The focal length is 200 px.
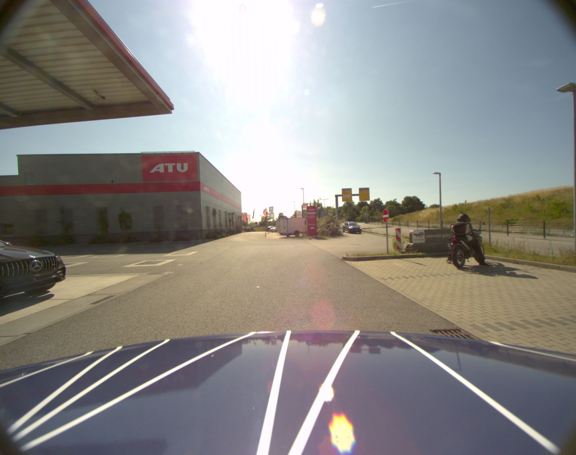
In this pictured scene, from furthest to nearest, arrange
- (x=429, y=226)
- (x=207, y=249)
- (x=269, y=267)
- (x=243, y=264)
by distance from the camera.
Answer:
(x=429, y=226) → (x=207, y=249) → (x=243, y=264) → (x=269, y=267)

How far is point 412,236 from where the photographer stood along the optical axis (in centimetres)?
886

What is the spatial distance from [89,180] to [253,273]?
2409 cm

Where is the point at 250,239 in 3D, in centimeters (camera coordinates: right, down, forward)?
(-433, 111, 2247)

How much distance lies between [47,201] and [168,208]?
11652 millimetres

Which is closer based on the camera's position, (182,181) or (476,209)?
(182,181)

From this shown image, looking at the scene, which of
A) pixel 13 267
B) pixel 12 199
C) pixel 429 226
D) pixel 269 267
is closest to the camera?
pixel 13 267

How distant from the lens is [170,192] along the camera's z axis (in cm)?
2099

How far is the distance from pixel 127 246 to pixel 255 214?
50.6 meters

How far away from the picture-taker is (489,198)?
142 ft

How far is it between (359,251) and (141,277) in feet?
34.9

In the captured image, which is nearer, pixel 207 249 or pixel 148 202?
pixel 207 249

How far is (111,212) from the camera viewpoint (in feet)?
68.0

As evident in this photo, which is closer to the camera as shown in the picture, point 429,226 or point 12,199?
point 12,199

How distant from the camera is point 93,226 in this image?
2063 centimetres

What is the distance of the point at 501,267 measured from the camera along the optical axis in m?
6.58

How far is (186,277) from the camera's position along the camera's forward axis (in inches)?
274

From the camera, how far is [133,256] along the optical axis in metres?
12.2

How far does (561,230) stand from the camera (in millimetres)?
17703

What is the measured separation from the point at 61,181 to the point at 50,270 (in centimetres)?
2401

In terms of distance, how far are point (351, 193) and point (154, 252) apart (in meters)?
41.1

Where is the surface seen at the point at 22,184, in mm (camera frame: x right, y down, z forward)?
(-26681, -4469, 20211)

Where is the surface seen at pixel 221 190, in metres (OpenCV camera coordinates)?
(-9.75, -5.71, 29.19)
